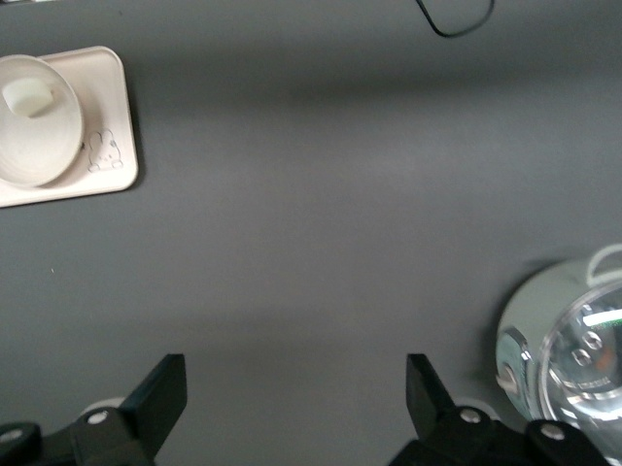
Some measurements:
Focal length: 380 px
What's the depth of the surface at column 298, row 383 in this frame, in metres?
~0.60 m
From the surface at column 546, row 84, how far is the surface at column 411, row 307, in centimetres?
~37 cm
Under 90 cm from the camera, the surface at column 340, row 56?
yes
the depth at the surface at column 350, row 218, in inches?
~22 in
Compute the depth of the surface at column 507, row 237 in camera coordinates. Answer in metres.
~0.55 m
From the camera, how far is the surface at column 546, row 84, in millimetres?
~523 mm
